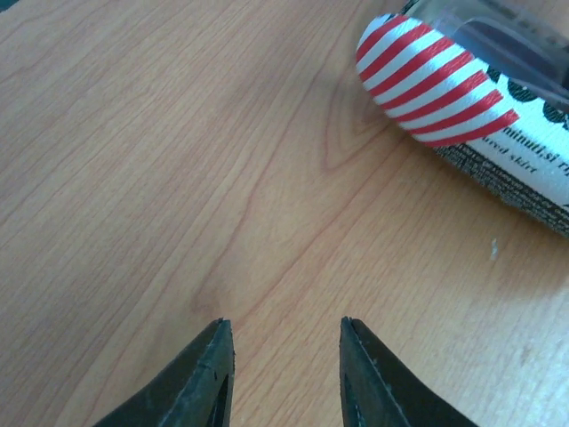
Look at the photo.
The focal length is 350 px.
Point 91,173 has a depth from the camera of 0.167 meters.
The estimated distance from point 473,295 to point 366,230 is 0.056 meters.
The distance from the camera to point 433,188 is 0.172 meters.
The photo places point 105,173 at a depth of 0.167 meters.
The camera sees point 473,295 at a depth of 0.157 meters.
